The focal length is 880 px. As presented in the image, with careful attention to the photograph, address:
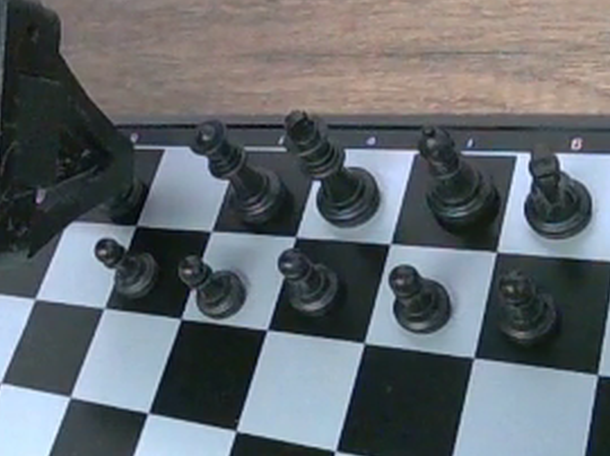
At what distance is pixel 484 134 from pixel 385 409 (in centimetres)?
8.9

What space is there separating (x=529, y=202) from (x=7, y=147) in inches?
5.38

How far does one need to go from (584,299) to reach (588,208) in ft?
0.08

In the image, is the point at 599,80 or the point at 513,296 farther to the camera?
the point at 599,80

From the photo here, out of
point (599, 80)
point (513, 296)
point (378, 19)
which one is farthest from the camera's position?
point (378, 19)

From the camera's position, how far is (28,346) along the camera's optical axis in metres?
0.30

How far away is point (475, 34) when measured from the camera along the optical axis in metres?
0.31

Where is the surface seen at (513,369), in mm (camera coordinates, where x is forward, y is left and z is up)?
(230, -54, -37)

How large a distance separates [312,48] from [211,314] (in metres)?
0.12

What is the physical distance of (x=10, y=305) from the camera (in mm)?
311

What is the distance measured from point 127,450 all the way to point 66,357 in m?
0.04

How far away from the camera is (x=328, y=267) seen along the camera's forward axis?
0.875 feet

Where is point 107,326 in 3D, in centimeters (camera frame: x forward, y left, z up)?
(29.0, 6.6, -3.3)

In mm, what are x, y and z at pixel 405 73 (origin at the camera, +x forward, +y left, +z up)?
(315, -35, 54)

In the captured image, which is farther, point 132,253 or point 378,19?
point 378,19

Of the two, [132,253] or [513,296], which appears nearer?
[513,296]

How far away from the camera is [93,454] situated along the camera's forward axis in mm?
266

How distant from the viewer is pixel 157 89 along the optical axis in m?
0.36

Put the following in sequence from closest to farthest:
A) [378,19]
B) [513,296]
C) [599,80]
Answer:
[513,296]
[599,80]
[378,19]

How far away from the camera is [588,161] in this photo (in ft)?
0.82

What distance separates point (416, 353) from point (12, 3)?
136 millimetres

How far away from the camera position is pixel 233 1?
37.0cm

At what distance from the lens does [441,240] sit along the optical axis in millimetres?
257
